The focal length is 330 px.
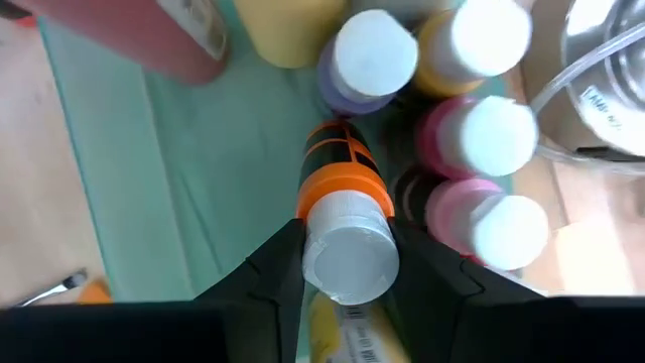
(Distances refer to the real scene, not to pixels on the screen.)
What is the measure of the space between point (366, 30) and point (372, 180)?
0.158 feet

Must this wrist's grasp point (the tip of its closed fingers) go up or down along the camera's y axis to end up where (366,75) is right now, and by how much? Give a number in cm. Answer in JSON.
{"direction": "up", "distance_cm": 5.3}

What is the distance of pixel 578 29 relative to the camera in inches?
6.85

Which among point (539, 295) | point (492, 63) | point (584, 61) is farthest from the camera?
point (584, 61)

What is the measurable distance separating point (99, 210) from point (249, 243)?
95 mm

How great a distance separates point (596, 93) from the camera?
7.01 inches

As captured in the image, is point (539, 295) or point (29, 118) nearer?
point (539, 295)

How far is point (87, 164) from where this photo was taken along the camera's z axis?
198mm

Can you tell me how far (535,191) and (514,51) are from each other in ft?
0.49

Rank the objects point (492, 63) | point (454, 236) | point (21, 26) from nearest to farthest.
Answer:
point (492, 63)
point (454, 236)
point (21, 26)

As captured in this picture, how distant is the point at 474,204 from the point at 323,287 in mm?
65

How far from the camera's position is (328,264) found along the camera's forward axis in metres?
0.09

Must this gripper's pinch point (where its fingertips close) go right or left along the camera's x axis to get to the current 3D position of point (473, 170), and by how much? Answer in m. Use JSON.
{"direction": "right", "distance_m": 0.044}

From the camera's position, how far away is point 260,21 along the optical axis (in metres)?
0.13

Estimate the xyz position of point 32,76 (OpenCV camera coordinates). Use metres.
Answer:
(-0.170, -0.061, 0.190)

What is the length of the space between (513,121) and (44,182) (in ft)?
0.82

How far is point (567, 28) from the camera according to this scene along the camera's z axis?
0.575 ft

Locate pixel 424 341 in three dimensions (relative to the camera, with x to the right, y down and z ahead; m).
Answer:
(0.024, 0.038, 0.075)

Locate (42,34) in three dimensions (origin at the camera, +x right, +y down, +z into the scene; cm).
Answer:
(-16.2, -8.4, 18.8)

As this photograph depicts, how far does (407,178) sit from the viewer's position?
0.18 meters

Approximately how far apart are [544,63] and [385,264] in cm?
17.8

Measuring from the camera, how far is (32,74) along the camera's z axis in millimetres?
190

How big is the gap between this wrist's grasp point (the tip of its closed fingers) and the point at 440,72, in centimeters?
6.9

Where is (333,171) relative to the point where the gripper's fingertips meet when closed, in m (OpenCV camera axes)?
(-0.006, -0.021, 0.001)

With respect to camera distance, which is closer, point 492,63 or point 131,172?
point 492,63

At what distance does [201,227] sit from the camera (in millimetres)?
207

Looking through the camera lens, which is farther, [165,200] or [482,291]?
[165,200]
